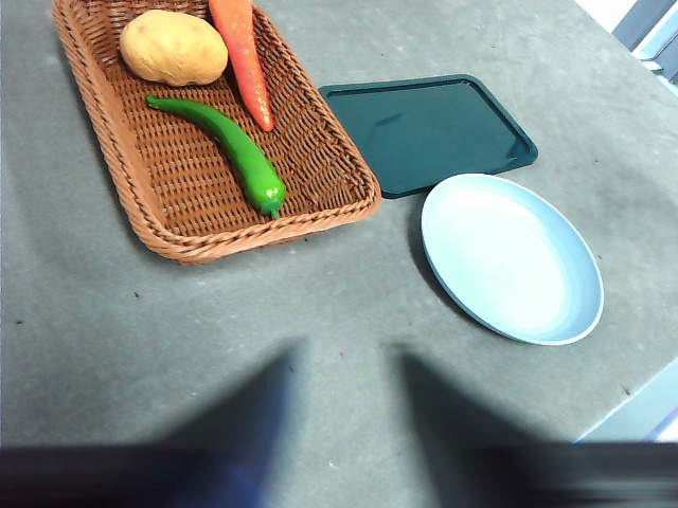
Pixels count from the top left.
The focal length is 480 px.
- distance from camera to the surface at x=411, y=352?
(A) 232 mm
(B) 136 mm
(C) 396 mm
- C
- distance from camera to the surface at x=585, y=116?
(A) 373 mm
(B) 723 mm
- B
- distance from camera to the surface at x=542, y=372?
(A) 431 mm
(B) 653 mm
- A
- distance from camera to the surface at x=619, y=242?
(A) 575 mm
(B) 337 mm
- A
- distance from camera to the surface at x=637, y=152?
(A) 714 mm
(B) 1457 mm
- A
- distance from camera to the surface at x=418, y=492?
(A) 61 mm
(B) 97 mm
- B
